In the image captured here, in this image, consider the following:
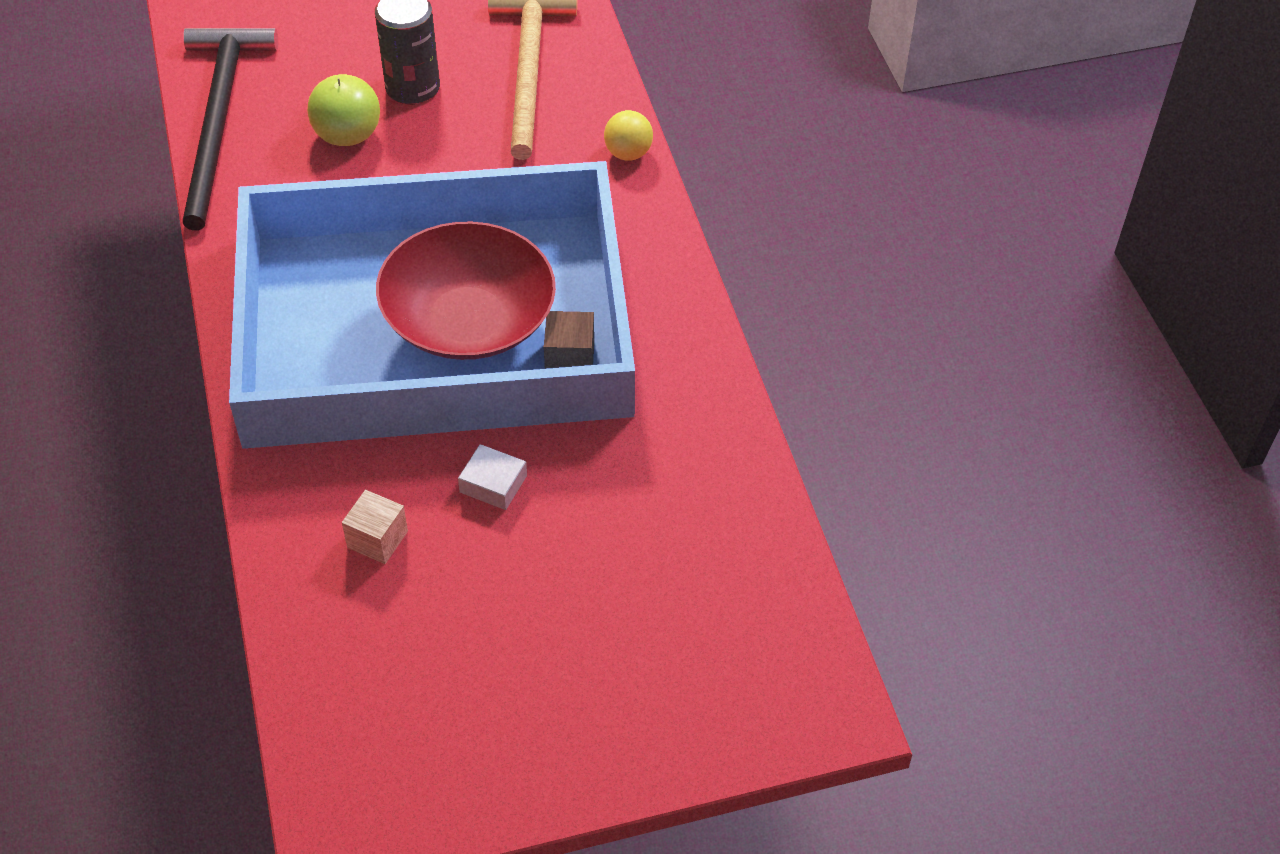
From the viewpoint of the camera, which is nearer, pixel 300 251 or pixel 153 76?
pixel 300 251

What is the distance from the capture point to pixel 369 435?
1.772 metres

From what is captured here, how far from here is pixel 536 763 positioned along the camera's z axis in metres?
1.556

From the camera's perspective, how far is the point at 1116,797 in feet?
7.705

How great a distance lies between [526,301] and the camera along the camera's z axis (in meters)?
1.848

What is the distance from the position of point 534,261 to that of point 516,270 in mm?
26

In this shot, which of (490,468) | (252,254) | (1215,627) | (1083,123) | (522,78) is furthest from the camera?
(1083,123)

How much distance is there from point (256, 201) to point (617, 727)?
2.373 ft

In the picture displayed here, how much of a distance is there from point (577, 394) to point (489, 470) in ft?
0.392

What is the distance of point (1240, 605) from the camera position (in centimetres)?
253.5

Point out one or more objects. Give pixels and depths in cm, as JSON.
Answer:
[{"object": "ball", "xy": [628, 135], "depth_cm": 198.2}, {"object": "block", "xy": [492, 477], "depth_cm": 171.6}]

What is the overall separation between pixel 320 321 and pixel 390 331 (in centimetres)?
7.7

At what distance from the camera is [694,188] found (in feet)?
9.999

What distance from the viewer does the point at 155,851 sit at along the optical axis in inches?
90.16

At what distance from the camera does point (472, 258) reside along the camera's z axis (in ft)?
6.156

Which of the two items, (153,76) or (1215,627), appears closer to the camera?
(1215,627)

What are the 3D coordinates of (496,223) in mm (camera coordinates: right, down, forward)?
(-161, -229, 1958)

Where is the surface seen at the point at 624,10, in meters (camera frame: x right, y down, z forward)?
(-0.030, -0.798, 3.340)
